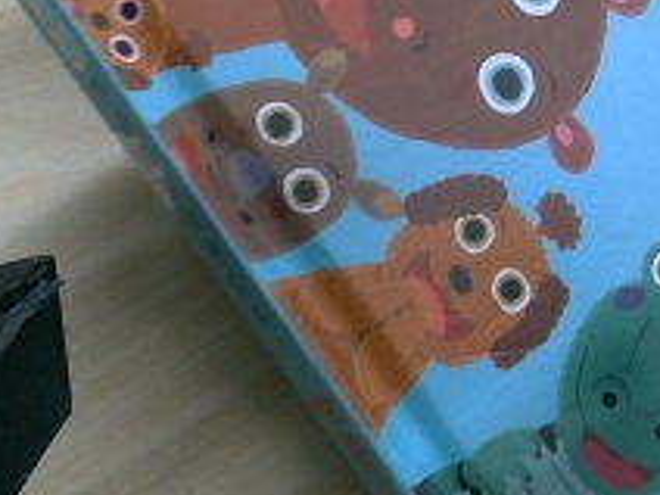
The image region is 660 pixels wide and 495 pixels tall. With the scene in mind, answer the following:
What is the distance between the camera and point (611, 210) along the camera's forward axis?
90 mm

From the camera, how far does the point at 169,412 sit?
0.13 metres

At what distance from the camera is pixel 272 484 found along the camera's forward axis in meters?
0.13

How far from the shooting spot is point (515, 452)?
0.315ft

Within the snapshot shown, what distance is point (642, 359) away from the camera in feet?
0.29

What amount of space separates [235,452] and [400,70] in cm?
8.0

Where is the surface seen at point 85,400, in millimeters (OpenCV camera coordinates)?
(-46, 29, 127)

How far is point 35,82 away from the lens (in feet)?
0.51

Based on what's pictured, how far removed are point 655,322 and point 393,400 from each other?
37 millimetres

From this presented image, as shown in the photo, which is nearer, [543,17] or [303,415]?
[543,17]

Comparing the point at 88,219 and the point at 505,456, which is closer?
the point at 505,456

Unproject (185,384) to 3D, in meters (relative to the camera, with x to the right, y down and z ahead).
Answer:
(-0.029, 0.027, 0.135)

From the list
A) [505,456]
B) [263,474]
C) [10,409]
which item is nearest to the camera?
[10,409]

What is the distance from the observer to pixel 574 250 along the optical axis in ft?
0.29

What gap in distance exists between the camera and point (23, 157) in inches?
5.74

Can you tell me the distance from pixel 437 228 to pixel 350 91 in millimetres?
22

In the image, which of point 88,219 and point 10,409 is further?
point 88,219

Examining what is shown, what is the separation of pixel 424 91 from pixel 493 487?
5.7 cm

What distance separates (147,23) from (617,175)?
2.67 inches

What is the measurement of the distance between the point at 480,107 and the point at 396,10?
18 millimetres

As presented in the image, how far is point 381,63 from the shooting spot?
94mm

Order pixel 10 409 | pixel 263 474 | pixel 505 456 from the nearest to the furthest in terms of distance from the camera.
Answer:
1. pixel 10 409
2. pixel 505 456
3. pixel 263 474

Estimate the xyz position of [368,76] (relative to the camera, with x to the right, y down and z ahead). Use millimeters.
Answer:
(5, -24, 93)
